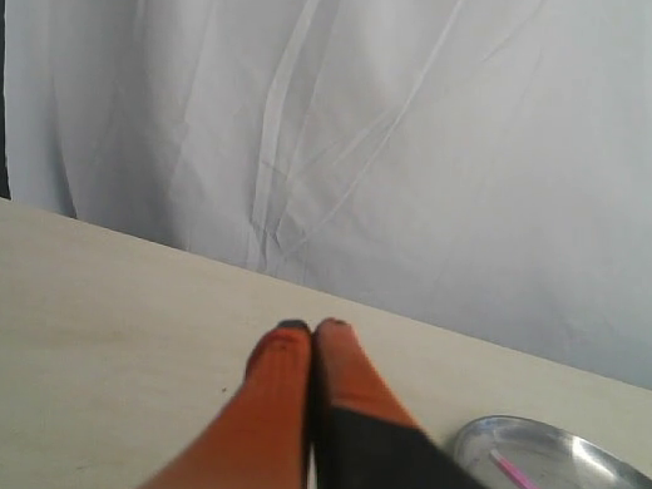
Q: Is the point at (x=307, y=409) set back farther from the camera than the point at (x=462, y=403)?
A: No B: Yes
A: A
Q: From this vantage point, how far off is the point at (x=606, y=311)?
A: 80.4 centimetres B: 38.1 centimetres
A: A
Q: From where this photo was taken, how far away is the plate located at (x=612, y=467)?
A: 21.4 centimetres B: 46.8 centimetres
A: B
Q: At what distance from the camera does the point at (x=601, y=443) appear?
A: 13.9 centimetres B: 58.6 centimetres C: 120.3 centimetres D: 28.5 centimetres
A: B
